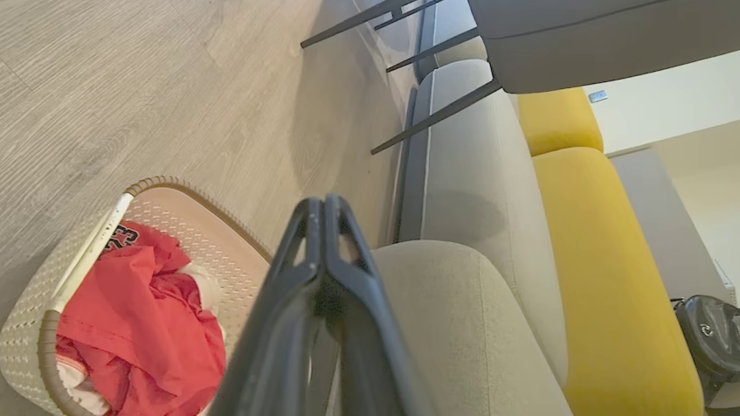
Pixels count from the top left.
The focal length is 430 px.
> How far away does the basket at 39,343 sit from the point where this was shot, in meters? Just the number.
0.30
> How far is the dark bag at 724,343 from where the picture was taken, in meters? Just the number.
1.77
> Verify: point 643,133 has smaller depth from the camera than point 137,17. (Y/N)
N
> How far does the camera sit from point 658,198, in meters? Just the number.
2.25
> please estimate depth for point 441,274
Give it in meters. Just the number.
0.73
